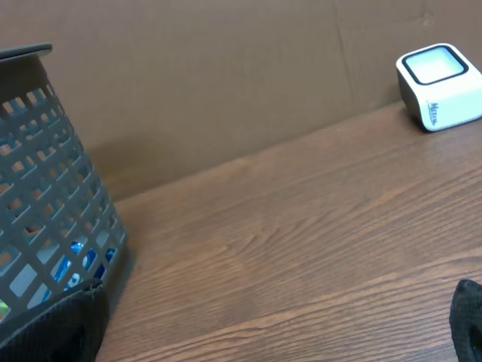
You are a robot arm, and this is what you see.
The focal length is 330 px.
Give the distance from the end effector fingertips to the basket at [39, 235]. Use metres. Reply in plain English.
Answer: Straight-line range from the fingertips to the basket: 0.280 m.
